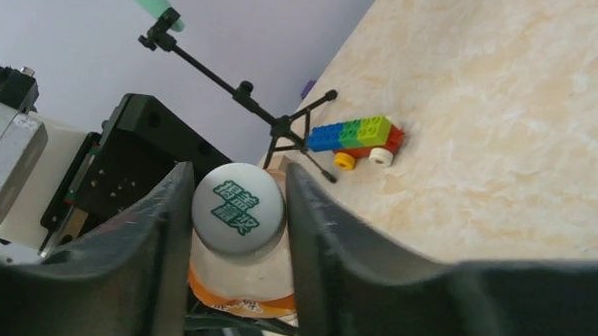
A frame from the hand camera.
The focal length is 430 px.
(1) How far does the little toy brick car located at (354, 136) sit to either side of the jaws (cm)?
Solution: I'd say 13.4cm to the right.
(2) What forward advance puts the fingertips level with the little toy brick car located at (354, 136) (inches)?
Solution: Roughly 9.9in ahead of the tips.
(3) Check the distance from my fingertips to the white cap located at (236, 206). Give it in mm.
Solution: 20mm in a straight line.
